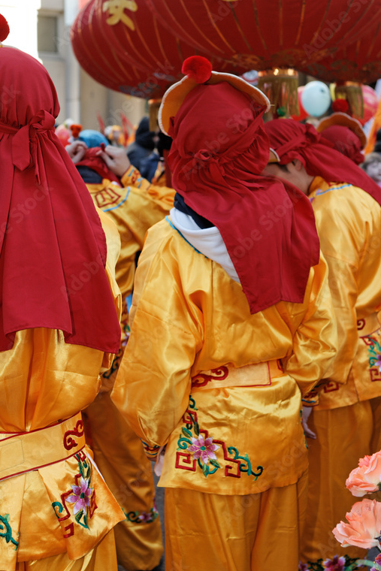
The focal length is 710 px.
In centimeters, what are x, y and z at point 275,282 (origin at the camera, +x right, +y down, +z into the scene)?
(23, -1, 192)

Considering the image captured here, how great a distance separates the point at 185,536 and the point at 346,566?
941 mm

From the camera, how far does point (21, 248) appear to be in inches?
60.1

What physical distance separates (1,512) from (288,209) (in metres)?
1.08

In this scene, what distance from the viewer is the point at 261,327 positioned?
1.99 metres

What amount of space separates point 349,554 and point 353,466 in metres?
0.32

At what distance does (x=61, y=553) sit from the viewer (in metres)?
1.65

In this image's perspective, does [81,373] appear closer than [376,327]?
Yes

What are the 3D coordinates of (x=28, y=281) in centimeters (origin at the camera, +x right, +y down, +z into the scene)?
(-35, -1, 153)

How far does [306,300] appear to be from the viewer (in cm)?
211

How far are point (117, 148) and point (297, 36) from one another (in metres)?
0.91

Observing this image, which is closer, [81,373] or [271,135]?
[81,373]

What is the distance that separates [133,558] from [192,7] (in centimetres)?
219

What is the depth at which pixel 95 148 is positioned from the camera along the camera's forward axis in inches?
120

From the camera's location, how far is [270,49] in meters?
2.70

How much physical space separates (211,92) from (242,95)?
0.10 metres

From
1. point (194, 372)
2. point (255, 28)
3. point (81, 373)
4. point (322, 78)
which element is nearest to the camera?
point (81, 373)

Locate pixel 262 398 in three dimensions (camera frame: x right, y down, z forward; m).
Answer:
(0.20, 0.32, 2.00)

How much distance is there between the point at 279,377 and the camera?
2.07m

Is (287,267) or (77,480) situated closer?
(77,480)

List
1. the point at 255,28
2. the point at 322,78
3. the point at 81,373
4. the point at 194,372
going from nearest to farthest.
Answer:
the point at 81,373 → the point at 194,372 → the point at 255,28 → the point at 322,78

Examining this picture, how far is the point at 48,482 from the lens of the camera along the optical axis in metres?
1.62

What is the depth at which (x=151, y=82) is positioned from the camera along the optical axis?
3662mm
